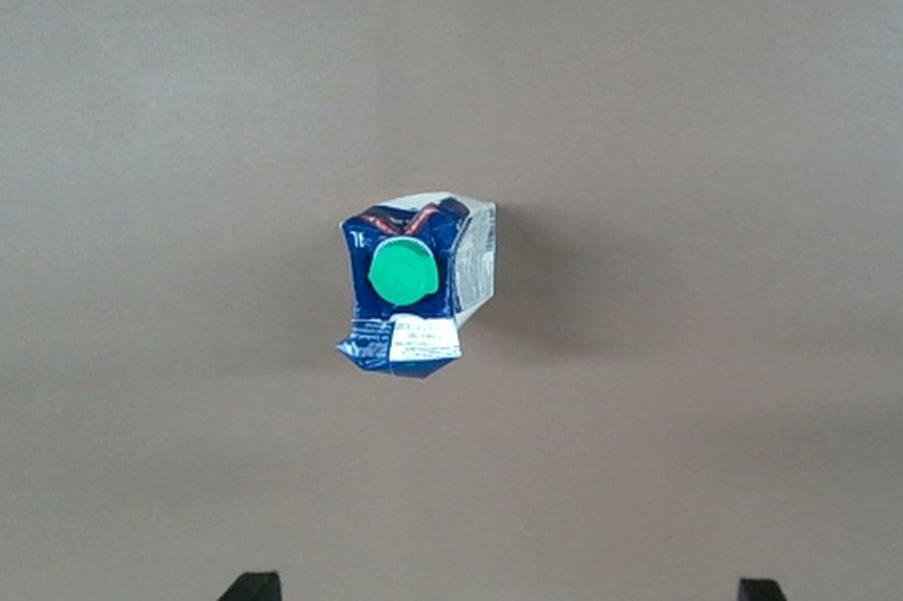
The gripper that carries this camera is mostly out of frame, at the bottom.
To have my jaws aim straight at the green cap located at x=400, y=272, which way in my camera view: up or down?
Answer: Up
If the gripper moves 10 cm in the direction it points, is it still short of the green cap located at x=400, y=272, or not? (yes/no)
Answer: Yes
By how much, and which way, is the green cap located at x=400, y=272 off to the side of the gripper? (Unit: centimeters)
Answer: 7.0 cm to the left
